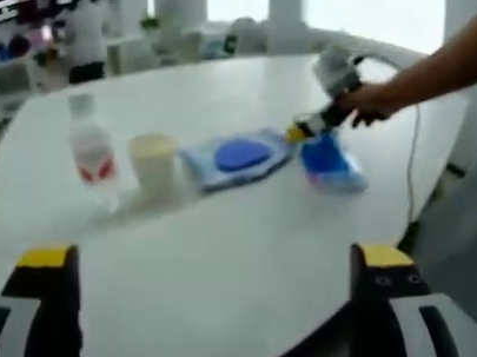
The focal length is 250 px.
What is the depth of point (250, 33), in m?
2.366
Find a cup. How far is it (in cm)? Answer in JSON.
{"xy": [152, 150], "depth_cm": 34.0}
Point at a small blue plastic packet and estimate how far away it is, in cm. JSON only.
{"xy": [331, 170], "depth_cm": 38.9}
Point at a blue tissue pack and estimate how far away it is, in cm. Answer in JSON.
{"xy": [226, 162], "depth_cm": 42.8}
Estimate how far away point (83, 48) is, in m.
2.361
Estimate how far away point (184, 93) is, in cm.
81.6
